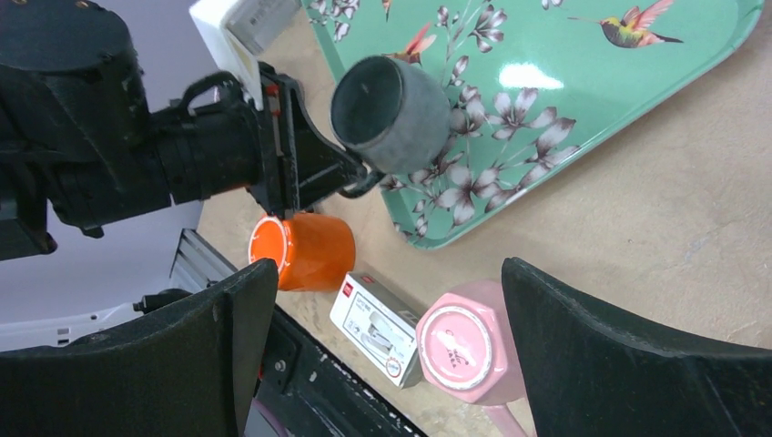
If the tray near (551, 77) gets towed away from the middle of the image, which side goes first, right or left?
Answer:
right
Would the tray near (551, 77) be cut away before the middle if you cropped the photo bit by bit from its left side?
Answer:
no
